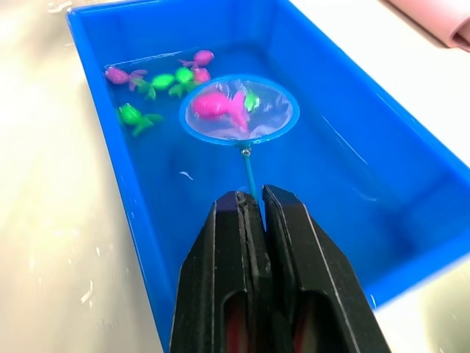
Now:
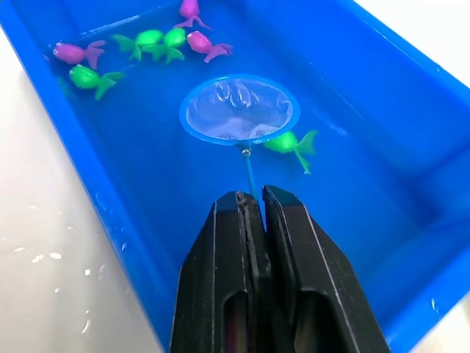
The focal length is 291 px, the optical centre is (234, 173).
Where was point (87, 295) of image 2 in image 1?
[93, 273]
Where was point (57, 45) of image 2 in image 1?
[109, 67]
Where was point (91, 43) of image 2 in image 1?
[135, 70]
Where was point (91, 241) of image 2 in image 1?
[105, 229]
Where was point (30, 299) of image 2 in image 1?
[45, 268]
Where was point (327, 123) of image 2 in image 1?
[325, 158]
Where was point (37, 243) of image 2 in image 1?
[61, 223]
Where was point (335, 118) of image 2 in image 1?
[334, 155]
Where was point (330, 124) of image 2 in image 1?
[327, 160]
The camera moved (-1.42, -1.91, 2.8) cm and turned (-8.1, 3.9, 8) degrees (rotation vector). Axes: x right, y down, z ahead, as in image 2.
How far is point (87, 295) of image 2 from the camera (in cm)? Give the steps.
Match in image 1: (93, 273)
Lens distortion: small
Corrected for the turn = (93, 273) rotated by (8.1, -3.9, -8) degrees = (87, 251)
Parallax in y = 251 − 295 = -44 px
Pixels from centre = 251 − 173 = 78 px
Depth = (focal length × move down − pixels from centre × move ahead) ÷ parallax = (291 × (-1.91) − 78 × 2.8) ÷ (-44) = (-555.81 − 218.4) ÷ (-44) = -774.21 ÷ (-44) = 17.6 cm
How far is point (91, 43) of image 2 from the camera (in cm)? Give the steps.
Match in image 1: (135, 70)
Lens distortion: small
Corrected for the turn = (135, 70) rotated by (8.1, -3.9, -8) degrees = (88, 35)
Parallax in y = 35 − 43 = -8 px, too small to triangulate
Depth by eye ≈ 23.3 cm
